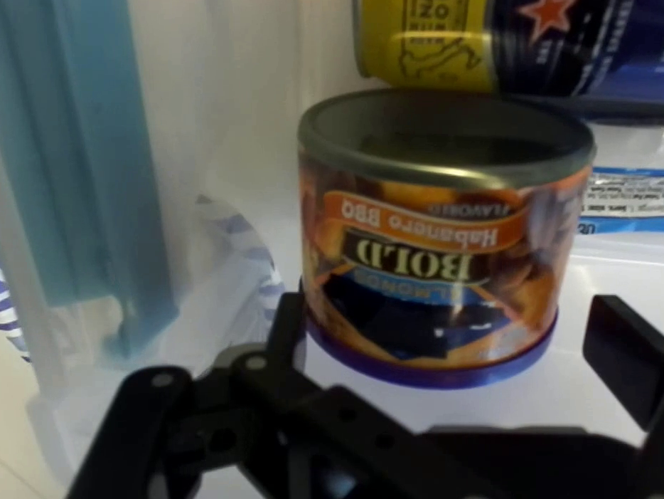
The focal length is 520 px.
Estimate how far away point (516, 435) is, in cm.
9.5
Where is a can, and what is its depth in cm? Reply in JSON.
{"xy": [445, 173], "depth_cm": 11.1}
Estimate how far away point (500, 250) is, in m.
0.120
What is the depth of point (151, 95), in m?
0.200
